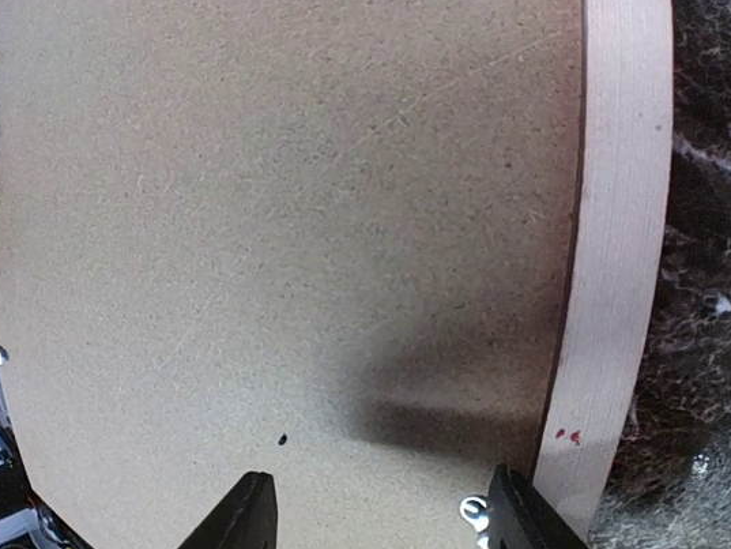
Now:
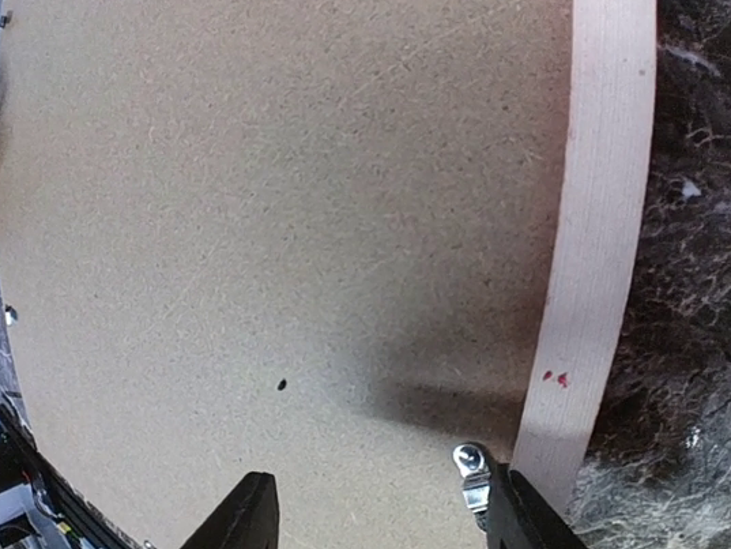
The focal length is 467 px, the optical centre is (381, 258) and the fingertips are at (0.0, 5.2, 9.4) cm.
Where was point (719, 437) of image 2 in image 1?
[729, 528]
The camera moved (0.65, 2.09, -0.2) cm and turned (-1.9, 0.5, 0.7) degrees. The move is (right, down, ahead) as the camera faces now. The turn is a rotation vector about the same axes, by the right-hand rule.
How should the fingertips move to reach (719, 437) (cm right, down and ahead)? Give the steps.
In image 1: (729, 528)
Lens distortion: too large to triangulate
Depth ≈ 8.6 cm
Right of the camera ≈ 8.1 cm
Down from the camera ≈ 4.3 cm
From the fingertips = (right, down, depth) − fingertips = (8.1, 4.3, 8.6) − (0.0, 5.2, 9.4) = (8.1, -0.9, -0.8) cm
If I closed now, would that point be between the fingertips? no
